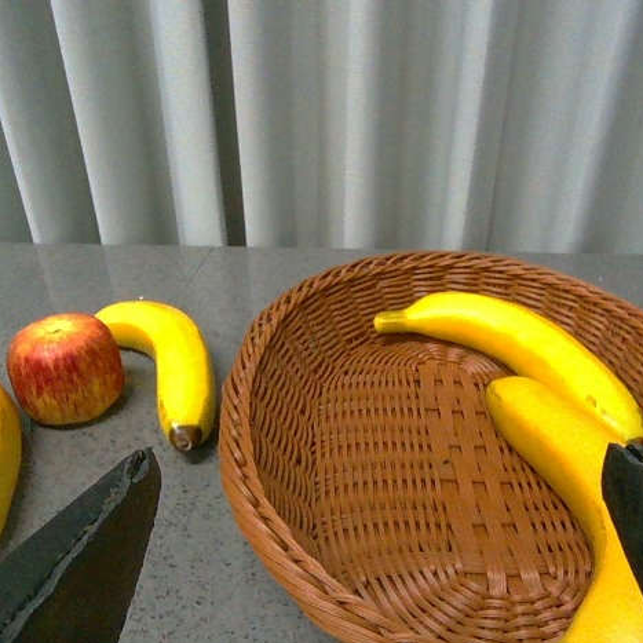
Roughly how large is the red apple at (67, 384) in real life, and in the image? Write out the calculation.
Real span ~ 7.0 cm
Endpoints: (55, 316), (75, 423)
Span in the image = sqrt((75 - 55)**2 + (423 - 316)**2) = 109 px
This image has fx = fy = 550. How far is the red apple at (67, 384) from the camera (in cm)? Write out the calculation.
Depth = focal length * real span / span in the image = 550 * 7.0 / 109 = 35.3 cm
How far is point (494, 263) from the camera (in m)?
0.412
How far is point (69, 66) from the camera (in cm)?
54.9
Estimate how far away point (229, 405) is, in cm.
27.1
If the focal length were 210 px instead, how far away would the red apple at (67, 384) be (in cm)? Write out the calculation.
Depth = focal length * real span / span in the image = 210 * 7.0 / 109 = 13.5 cm
